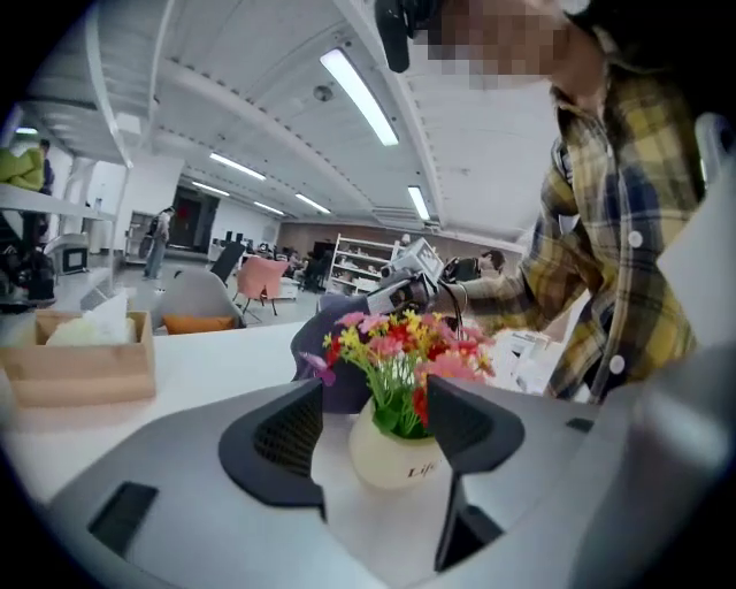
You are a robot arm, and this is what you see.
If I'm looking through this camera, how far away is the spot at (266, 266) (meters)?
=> The camera is 2.12 meters from the spot at (266, 266).
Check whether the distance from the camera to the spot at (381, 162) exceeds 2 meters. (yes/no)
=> Yes.
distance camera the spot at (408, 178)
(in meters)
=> I'd say 2.90 meters.
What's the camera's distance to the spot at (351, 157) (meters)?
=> About 2.60 meters from the camera.
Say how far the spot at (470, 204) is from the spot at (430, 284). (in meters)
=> Around 3.87 meters, point to point.
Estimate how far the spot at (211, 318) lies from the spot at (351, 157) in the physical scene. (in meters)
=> They're about 3.20 meters apart.
